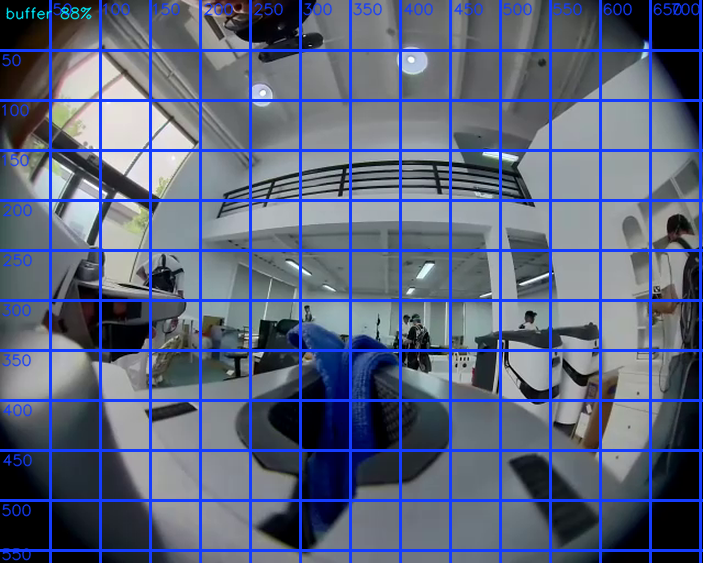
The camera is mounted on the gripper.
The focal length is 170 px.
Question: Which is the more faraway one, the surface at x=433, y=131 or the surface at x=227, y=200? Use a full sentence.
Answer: From the camera's viewpoint, the farther of the surface at x=433, y=131 and the surface at x=227, y=200 is the surface at x=227, y=200.

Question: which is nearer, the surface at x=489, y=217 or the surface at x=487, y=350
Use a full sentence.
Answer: In this photo, of the surface at x=489, y=217 and the surface at x=487, y=350, the one closer to the camera is the surface at x=487, y=350.

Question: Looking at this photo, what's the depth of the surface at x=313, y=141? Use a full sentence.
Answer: The surface at x=313, y=141 appears at a camera distance of 3.08 m.

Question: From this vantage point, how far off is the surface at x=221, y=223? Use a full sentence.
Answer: The surface at x=221, y=223 is at a depth of 2.79 m.

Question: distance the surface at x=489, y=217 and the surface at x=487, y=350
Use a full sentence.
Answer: A straight line from the surface at x=489, y=217 to the surface at x=487, y=350 would be 1.67 m long.

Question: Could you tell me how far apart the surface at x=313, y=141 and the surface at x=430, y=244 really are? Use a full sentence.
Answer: The distance of the surface at x=313, y=141 from the surface at x=430, y=244 is about 3.42 m.

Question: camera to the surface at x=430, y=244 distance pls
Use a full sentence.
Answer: The scene depth at the surface at x=430, y=244 is 2.92 m.

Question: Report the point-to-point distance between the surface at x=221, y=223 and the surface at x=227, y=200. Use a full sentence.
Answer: The surface at x=227, y=200 lies at a distance from the surface at x=221, y=223 of about 0.85 m.

